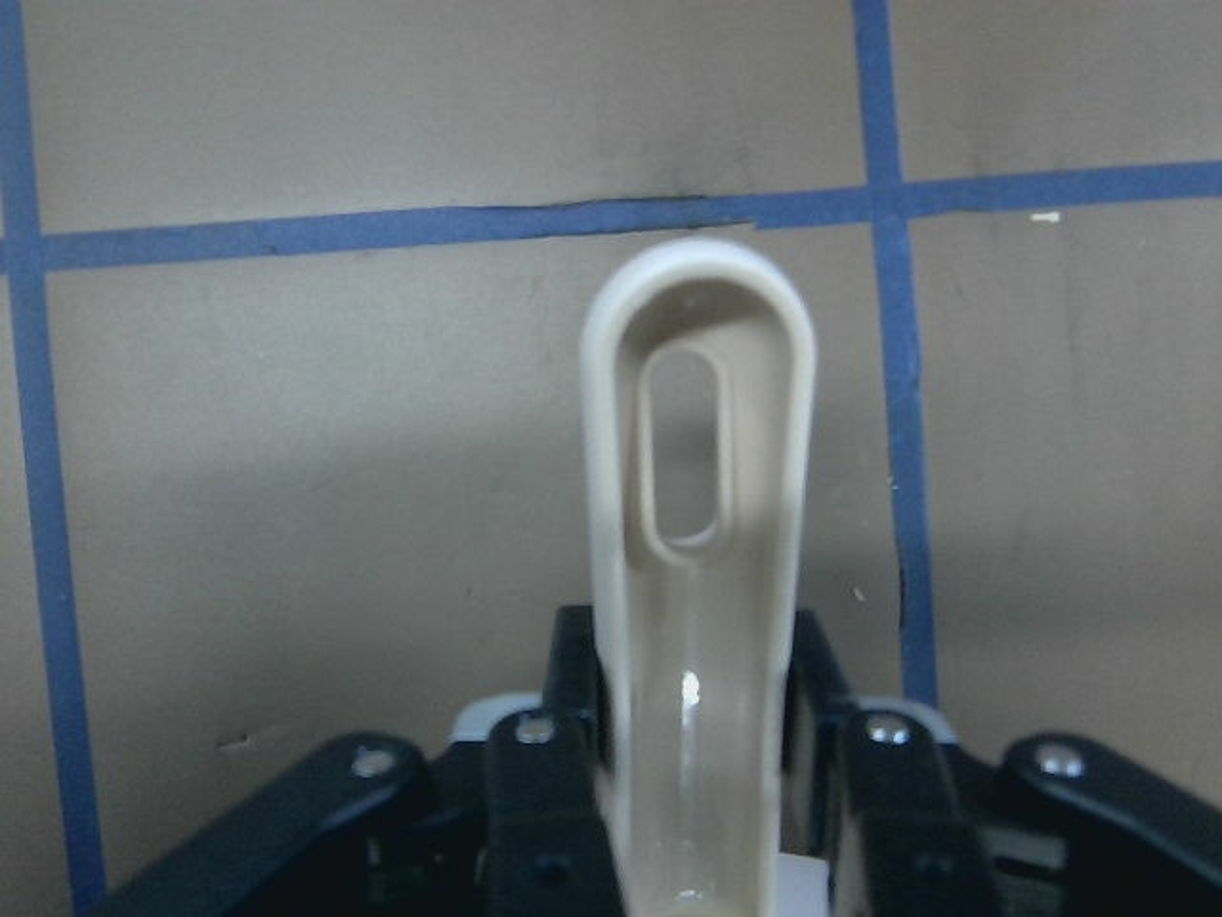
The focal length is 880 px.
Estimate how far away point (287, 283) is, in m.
0.251
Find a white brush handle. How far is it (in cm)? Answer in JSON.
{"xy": [694, 612], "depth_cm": 15.9}
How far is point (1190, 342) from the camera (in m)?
0.249
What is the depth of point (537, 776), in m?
0.098
